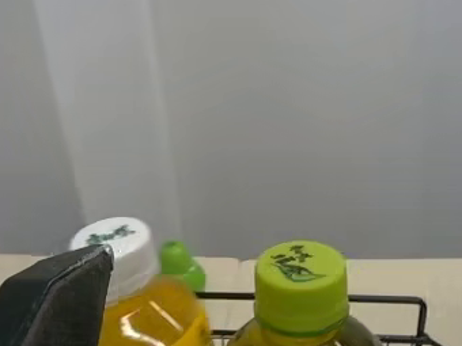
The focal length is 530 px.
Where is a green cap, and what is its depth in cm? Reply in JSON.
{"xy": [300, 289], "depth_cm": 16.4}
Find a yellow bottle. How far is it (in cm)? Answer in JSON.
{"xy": [156, 343], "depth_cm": 19.6}
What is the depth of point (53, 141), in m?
0.79
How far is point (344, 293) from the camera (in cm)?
17.3
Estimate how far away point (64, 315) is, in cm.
7.7
